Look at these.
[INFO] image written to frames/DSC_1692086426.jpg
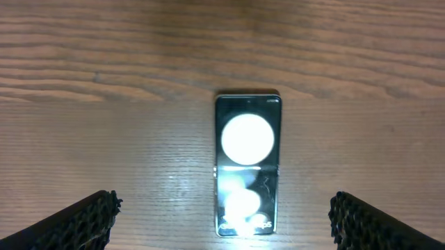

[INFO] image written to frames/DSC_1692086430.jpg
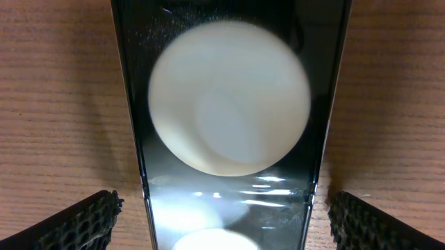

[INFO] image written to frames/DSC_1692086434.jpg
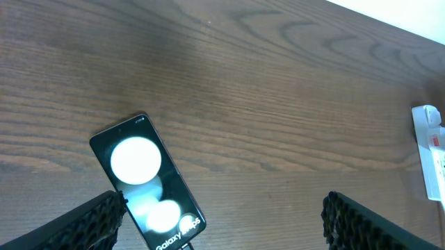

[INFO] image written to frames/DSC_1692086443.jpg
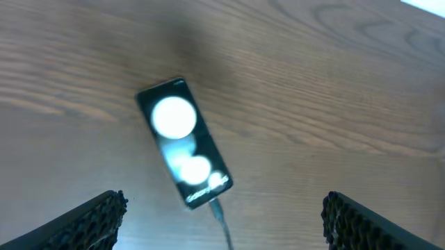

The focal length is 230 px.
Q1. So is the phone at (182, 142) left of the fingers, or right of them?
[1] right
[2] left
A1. [2]

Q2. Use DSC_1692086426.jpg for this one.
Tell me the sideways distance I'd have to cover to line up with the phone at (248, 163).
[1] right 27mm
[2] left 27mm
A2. [1]

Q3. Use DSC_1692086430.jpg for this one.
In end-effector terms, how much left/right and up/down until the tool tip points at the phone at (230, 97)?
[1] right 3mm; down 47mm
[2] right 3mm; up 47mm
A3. [2]

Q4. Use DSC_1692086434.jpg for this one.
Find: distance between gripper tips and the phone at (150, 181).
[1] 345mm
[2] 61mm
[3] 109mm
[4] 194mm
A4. [4]

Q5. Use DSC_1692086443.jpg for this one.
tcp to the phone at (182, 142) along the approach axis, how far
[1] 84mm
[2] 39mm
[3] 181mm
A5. [3]

